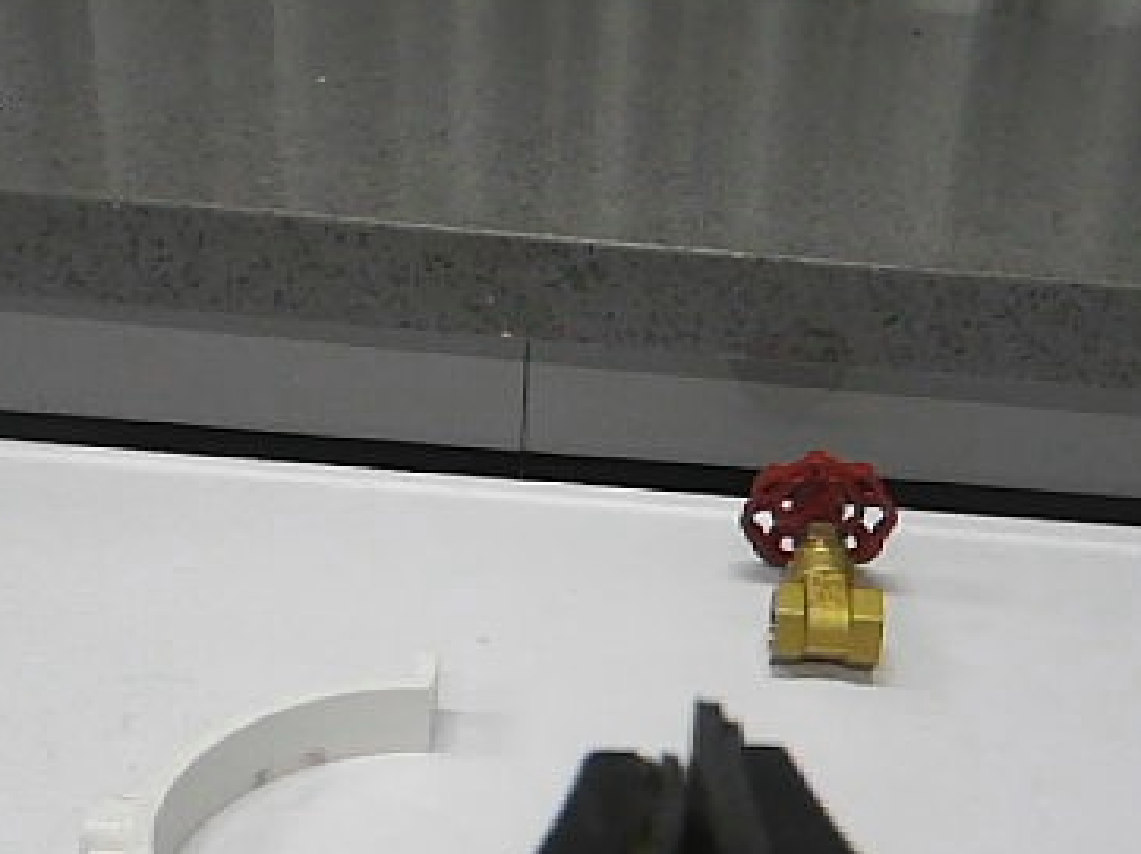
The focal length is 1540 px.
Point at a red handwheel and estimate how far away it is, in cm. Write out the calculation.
Pixel: (799, 493)
Edge pixels: (744, 510), (892, 505)
Span in pixels = √((892 - 744)² + (510 - 505)²) = 148 px
Real span ≈ 5.0 cm
Depth = focal length × real span / span in pixels = 1540 × 5.0 / 148 = 52.0 cm
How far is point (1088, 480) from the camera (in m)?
0.592
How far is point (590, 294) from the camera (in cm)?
55.4
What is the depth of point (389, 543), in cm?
53.7
